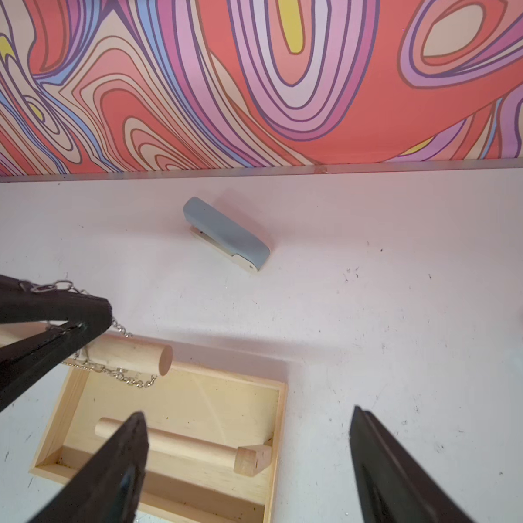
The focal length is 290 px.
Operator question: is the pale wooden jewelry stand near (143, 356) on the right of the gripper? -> no
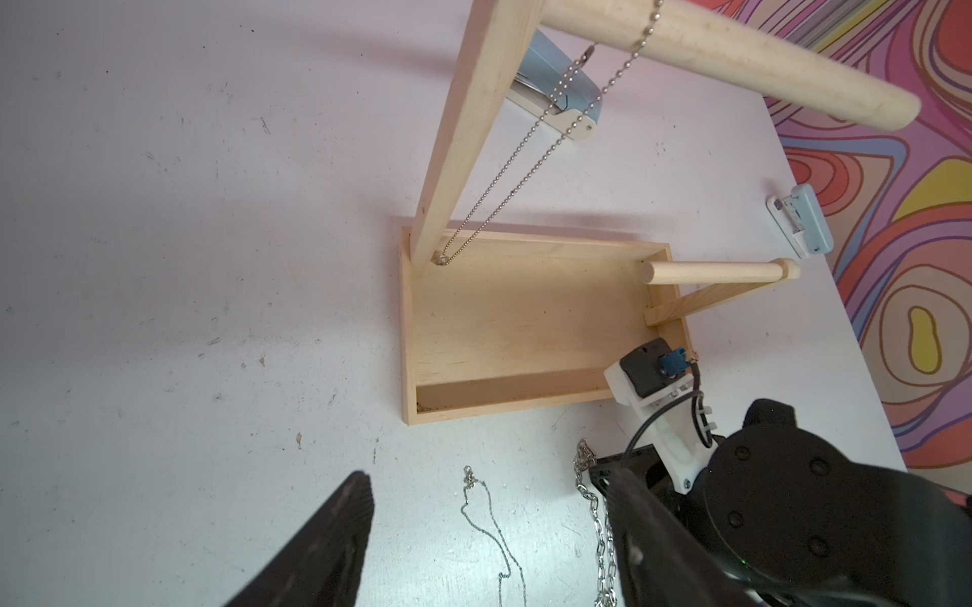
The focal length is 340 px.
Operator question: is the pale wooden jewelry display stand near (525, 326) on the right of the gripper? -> yes
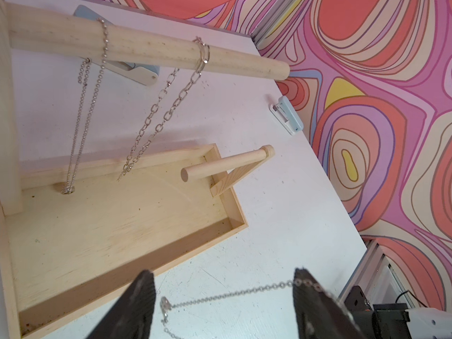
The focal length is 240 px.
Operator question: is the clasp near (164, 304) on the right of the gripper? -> no
